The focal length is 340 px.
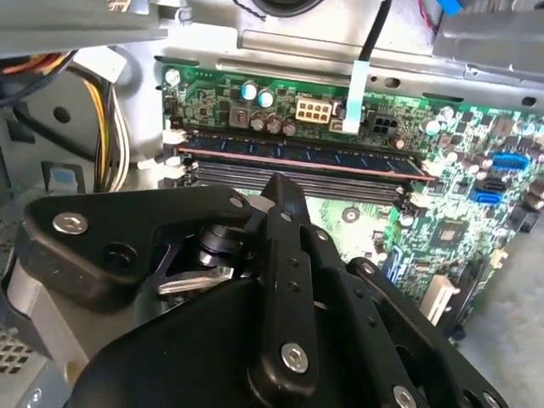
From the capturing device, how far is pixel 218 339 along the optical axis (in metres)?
0.068

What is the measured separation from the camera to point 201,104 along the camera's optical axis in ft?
0.632

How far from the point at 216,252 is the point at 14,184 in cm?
20.0

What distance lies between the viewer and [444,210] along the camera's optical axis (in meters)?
0.226

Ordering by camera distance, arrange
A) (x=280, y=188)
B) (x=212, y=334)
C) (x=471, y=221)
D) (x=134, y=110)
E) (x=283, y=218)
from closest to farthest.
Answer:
(x=212, y=334) < (x=283, y=218) < (x=280, y=188) < (x=134, y=110) < (x=471, y=221)

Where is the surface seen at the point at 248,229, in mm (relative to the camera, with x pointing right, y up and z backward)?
(-7, -8, -110)

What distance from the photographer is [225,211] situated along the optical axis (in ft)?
0.336

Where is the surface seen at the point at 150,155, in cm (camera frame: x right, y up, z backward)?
(-7.7, 3.1, -21.4)

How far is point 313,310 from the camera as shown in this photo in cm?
7.7

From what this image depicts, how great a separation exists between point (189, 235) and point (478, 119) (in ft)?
0.613

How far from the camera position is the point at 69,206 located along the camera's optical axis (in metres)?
0.074

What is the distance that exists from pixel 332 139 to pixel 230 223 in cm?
11.7

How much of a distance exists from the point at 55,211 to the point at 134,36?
0.101 meters

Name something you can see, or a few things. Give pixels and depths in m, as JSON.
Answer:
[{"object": "ram", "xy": [297, 153], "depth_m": 0.181}]

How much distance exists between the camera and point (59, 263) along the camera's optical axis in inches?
2.48

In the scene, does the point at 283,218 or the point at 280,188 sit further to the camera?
the point at 280,188

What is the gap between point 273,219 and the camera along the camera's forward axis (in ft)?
0.368

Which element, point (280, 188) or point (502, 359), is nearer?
point (280, 188)
